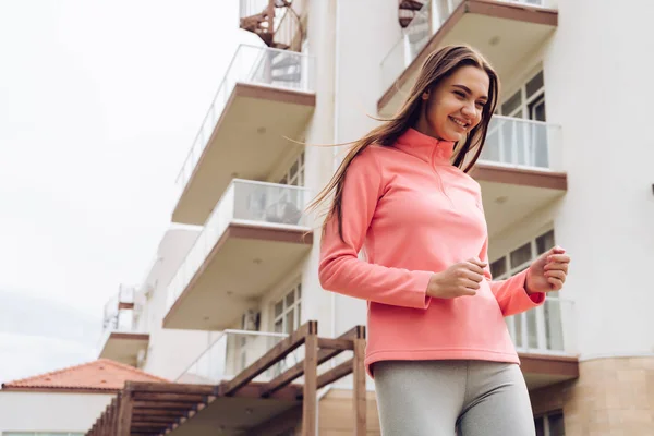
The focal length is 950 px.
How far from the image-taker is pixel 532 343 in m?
15.1

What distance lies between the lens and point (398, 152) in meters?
2.86

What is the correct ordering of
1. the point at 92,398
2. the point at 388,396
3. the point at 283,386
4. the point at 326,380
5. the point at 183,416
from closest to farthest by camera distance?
1. the point at 388,396
2. the point at 326,380
3. the point at 283,386
4. the point at 183,416
5. the point at 92,398

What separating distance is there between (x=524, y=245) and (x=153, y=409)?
877cm

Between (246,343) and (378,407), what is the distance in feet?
56.3

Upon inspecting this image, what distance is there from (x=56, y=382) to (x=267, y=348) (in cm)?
1444

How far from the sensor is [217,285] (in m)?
24.2

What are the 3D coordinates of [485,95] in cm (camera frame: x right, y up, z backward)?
(46, 36, -276)

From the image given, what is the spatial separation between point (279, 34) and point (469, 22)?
9.64 m

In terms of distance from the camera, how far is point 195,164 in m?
26.2

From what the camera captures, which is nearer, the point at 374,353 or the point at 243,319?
the point at 374,353

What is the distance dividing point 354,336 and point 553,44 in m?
6.75

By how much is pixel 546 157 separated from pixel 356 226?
14.1 m

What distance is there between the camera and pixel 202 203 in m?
29.0

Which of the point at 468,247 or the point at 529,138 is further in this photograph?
the point at 529,138

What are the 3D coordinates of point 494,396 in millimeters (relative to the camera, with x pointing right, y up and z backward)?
(430, -458, -2449)

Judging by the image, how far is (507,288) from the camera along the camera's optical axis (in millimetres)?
2732

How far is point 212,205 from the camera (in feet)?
95.7

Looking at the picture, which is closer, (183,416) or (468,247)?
(468,247)

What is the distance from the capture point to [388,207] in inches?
106

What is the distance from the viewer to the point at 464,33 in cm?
1725

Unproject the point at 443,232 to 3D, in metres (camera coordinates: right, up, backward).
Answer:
(0.32, -0.04, -2.66)

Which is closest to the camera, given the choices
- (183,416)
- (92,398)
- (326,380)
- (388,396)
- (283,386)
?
(388,396)
